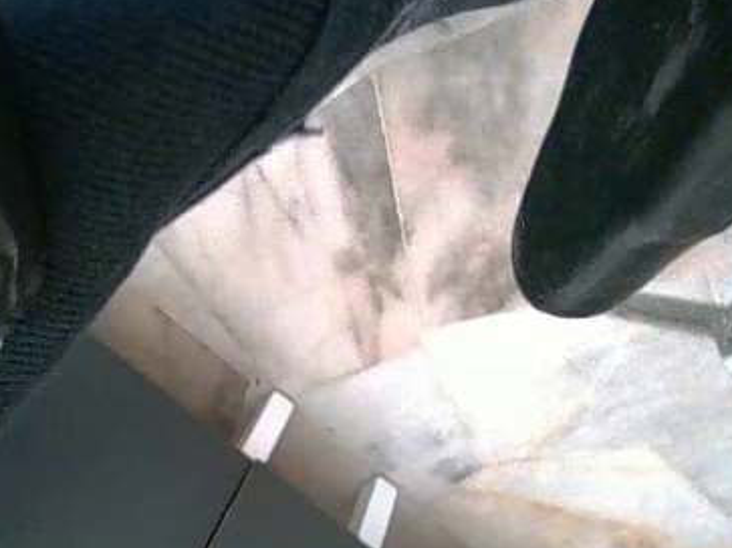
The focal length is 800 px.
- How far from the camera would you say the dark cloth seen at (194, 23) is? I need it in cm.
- Looks like 9.9 centimeters.
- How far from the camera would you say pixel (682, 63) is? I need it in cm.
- Looks like 7.1 centimeters.
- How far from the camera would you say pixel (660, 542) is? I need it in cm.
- Looks like 102.5 centimeters.
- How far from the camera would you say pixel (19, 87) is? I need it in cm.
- Looks like 8.2 centimeters.
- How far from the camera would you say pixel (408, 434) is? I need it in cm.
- Looks like 105.2 centimeters.
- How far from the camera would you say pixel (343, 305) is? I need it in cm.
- Looks like 97.5 centimeters.
